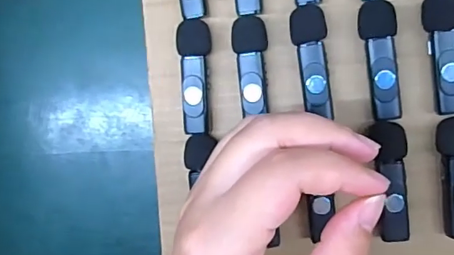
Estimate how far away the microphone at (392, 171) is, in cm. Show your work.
Edges: (384, 121), (400, 241)
True size parallel to the image plane: about 6.8 cm
Apparent size = sqrt((400 - 384)^2 + (241 - 121)^2) = 121 px
Focal length: about 460 px
Depth = focal length * true size / apparent size = 460 * 6.8 / 121 = 25.9 cm
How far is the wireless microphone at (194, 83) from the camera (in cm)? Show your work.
Edges: (194, 18), (194, 134)
True size parallel to the image plane: about 6.8 cm
Apparent size = 134 - 18 = 116 px
Depth = focal length * true size / apparent size = 460 * 6.8 / 116 = 27.0 cm
